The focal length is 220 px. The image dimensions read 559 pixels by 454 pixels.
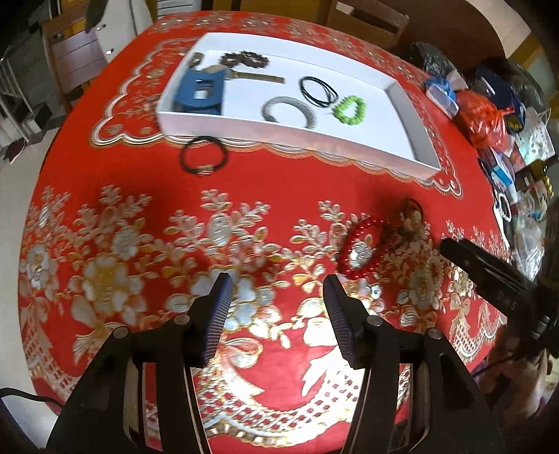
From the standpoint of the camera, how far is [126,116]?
178mm

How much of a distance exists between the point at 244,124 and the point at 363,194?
0.138 meters

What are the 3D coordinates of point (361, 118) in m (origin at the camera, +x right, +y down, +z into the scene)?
(0.112, -0.146, 0.242)

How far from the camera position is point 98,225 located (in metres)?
0.142

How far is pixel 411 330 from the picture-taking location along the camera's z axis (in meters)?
0.177

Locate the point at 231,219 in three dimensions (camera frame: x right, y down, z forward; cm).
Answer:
(-3.6, -0.7, 17.1)

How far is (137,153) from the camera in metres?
0.169

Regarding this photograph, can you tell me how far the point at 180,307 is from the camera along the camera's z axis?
0.142 m

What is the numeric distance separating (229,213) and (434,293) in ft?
0.804

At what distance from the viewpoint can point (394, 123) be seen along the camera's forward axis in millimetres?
272

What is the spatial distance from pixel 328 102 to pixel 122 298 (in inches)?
12.02

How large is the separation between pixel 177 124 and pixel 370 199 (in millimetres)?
206

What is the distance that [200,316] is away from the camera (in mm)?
83

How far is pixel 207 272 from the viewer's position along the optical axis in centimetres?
15.5

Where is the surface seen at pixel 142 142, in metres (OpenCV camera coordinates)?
(-0.136, -0.087, 0.173)

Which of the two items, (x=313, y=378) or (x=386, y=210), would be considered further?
(x=386, y=210)

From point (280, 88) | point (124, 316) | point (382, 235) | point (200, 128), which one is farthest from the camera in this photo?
point (280, 88)

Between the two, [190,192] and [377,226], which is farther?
[377,226]

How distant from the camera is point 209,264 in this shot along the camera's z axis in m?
0.157

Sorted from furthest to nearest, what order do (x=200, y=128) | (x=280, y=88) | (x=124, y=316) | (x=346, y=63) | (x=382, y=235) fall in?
(x=346, y=63), (x=280, y=88), (x=382, y=235), (x=200, y=128), (x=124, y=316)

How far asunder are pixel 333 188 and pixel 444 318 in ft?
0.716

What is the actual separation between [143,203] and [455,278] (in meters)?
0.374

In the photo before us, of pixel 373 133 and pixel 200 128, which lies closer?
pixel 200 128
